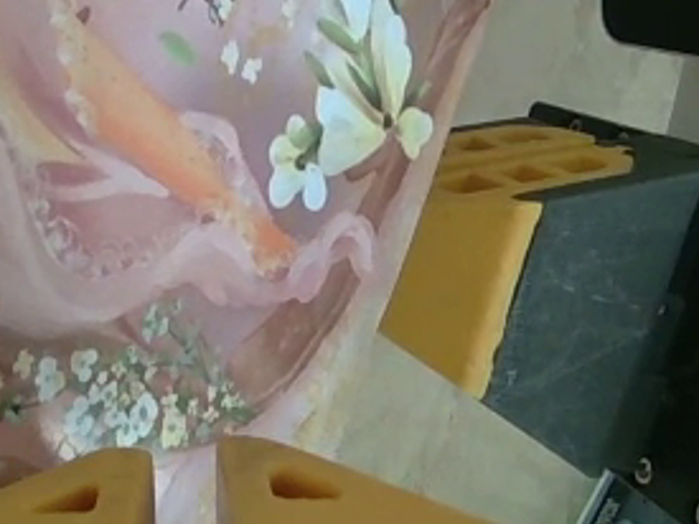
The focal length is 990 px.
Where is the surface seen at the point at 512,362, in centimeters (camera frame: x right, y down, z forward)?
(2.7, 1.6, 18.0)

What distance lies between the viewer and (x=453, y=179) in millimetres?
187

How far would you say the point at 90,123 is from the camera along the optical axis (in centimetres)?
9.2

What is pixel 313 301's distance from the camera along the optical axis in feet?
0.41

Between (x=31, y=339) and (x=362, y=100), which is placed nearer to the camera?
(x=31, y=339)

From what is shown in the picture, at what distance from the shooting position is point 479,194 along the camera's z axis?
7.07 inches

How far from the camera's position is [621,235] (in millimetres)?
183

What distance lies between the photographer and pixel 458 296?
0.579 ft

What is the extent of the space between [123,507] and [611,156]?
0.467 feet

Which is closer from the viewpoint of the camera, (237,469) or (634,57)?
(237,469)

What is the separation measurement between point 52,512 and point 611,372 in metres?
0.14

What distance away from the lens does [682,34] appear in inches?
8.56

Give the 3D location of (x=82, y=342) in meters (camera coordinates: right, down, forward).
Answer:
(-0.026, 0.008, 0.095)

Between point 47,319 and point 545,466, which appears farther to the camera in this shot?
point 545,466

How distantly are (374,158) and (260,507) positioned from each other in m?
0.07

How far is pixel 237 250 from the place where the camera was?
113 mm

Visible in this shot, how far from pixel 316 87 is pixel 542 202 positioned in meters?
0.06

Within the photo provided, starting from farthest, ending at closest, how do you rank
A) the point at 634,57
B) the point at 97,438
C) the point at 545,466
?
the point at 634,57 > the point at 545,466 > the point at 97,438

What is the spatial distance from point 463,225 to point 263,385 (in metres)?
0.07

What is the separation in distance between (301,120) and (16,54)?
44mm

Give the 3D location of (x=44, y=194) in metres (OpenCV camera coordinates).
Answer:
(-0.028, -0.006, 0.089)

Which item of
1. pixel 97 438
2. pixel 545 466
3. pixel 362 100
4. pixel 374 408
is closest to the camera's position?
pixel 97 438

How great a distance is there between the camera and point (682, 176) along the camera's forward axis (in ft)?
0.61
